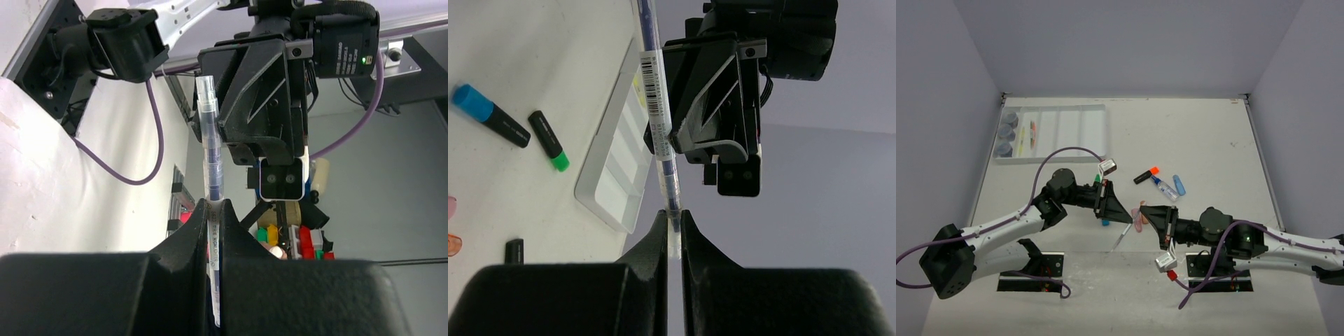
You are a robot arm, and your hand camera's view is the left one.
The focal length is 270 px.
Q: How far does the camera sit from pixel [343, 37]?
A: ~22.7cm
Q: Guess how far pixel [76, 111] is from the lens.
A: ~41.7cm
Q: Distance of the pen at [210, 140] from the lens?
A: ~12.7cm
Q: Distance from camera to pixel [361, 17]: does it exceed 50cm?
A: no
